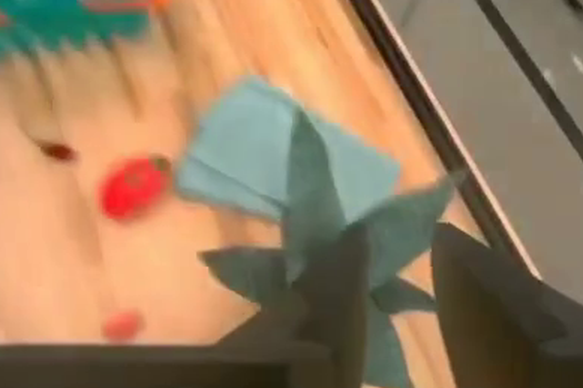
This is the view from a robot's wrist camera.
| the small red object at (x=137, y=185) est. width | 1.9 inches |
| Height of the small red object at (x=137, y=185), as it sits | 1.5 inches |
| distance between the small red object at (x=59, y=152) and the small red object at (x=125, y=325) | 7.6 inches |
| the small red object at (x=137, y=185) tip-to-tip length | 3.0 inches |
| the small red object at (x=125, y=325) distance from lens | 17.5 inches |
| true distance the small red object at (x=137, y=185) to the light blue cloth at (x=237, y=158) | 4.2 inches |
